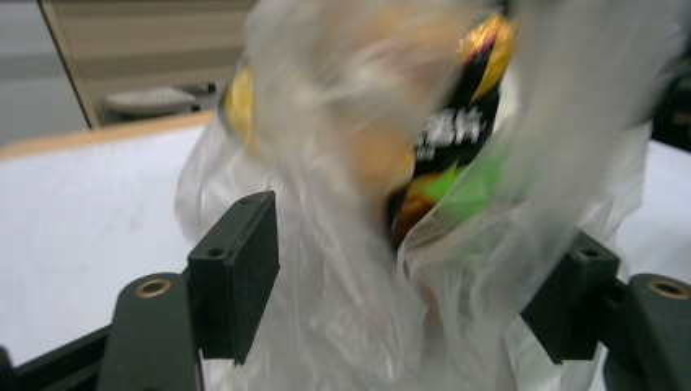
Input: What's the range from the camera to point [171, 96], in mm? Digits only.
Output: 1777
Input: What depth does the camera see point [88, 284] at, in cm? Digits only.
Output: 26.4
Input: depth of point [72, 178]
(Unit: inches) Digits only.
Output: 14.6
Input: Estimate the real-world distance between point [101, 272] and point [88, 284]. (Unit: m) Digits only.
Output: 0.012
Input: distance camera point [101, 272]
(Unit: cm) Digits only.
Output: 27.5
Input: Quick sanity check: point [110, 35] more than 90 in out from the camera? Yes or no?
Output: no
